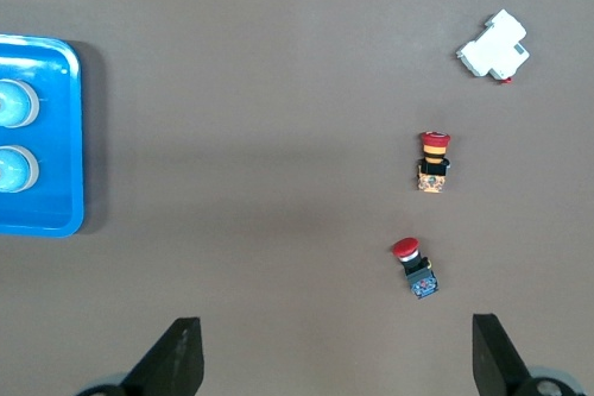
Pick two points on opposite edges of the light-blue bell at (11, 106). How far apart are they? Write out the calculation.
Real size ≈ 6.1 cm
Opposite edges: (11, 80), (11, 127)
Size in the image = 127 − 80 = 47 px
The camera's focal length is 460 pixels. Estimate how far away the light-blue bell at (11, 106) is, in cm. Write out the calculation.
Depth = focal length × real size / size in the image = 460 × 6.1 / 47 = 59.7 cm
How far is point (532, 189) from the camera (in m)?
0.64
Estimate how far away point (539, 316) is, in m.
0.67
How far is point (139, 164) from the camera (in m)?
0.63
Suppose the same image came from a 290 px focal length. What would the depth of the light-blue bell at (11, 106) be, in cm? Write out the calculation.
Depth = focal length × real size / size in the image = 290 × 6.1 / 47 = 37.6 cm
